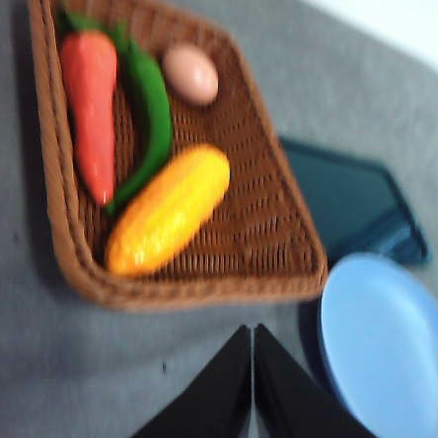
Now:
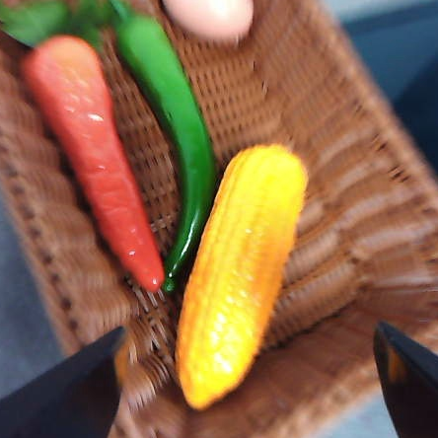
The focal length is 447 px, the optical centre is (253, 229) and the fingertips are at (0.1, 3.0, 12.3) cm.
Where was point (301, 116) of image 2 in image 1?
[230, 159]
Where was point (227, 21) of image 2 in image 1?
[201, 89]
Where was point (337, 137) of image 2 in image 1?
[252, 176]
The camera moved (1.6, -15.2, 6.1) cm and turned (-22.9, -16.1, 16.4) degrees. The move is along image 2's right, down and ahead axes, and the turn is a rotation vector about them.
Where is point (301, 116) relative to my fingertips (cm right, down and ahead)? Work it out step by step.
Match in image 1: (230, 159)
Lens distortion: small
Corrected for the turn = (230, 159) rotated by (22.9, 16.1, -16.4) degrees = (312, -58)
Parallax in y = -58 - 116 = -174 px
Pixels from centre = -58 - 229 = -287 px
Depth = (focal length · move down - pixels from centre · move ahead) / parallax = (447 · (-15.2) - (-287) · 6.1) / (-174) = (-6794.4 - (-1750.7)) / (-174) = -5043.7 / (-174) = 29.0 cm
Right of the camera = (x - centre x) · depth / focal length = (301 - 253) · 29.0 / 447 = 3.1 cm
Down from the camera = (y - centre y) · depth / focal length = (116 - 229) · 29.0 / 447 = -7.3 cm
Offset = (right, down, depth) - fingertips = (3.1, -7.3, 29.0) - (0.1, 3.0, 12.3) = (3.0, -10.3, 16.7) cm
If I closed now, would that point be between the fingertips? no
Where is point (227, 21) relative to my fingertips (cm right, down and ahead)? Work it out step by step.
Match in image 1: (201, 89)
Lens distortion: small
Corrected for the turn = (201, 89) rotated by (22.9, 16.1, -16.4) degrees = (254, -138)
Parallax in y = -138 - 21 = -159 px
Pixels from centre = -138 - 229 = -367 px
Depth = (focal length · move down - pixels from centre · move ahead) / parallax = (447 · (-15.2) - (-367) · 6.1) / (-159) = (-6794.4 - (-2238.7)) / (-159) = -4555.7 / (-159) = 28.7 cm
Right of the camera = (x - centre x) · depth / focal length = (227 - 253) · 28.7 / 447 = -1.7 cm
Down from the camera = (y - centre y) · depth / focal length = (21 - 229) · 28.7 / 447 = -13.4 cm
Offset = (right, down, depth) - fingertips = (-1.7, -13.4, 28.7) - (0.1, 3.0, 12.3) = (-1.8, -16.4, 16.4) cm
If I closed now, would that point be between the fingertips? no
